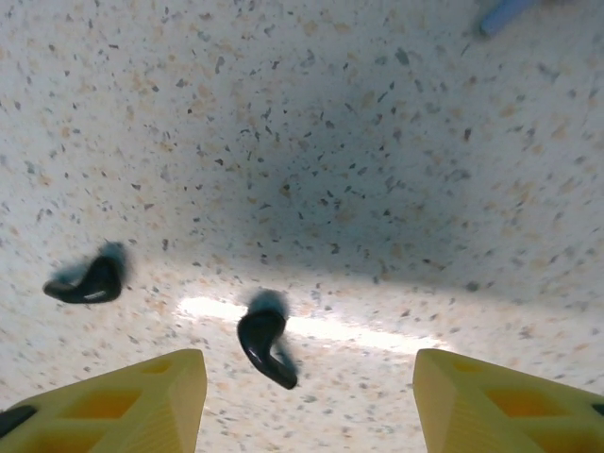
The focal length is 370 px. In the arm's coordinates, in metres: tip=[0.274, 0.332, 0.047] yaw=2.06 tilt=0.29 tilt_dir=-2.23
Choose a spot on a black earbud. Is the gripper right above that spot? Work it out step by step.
Black earbud: at (260, 327)
Spot straight below the gripper: (320, 310)
Gap right in the picture ≈ -0.019 m
Gap up in the picture ≈ -0.004 m
Picture right, in the arm's axes = (cos(yaw), sin(yaw)) = (cos(2.06), sin(2.06)) = (-0.470, 0.883)
Picture up, in the arm's axes = (-sin(yaw), cos(yaw)) = (-0.883, -0.470)
Move = gap right × picture right + gap up × picture up = -0.019 × (-0.470, 0.883) + (-0.004) × (-0.883, -0.470) = (0.012, -0.015) m
Goal = tip + move = (0.274, 0.332) + (0.012, -0.015) = (0.286, 0.317) m
Distance to move = √(0.012² + (-0.015)²) = 0.019 m
Lined up (within 0.02 m)? 0.019 < 0.02, so yes
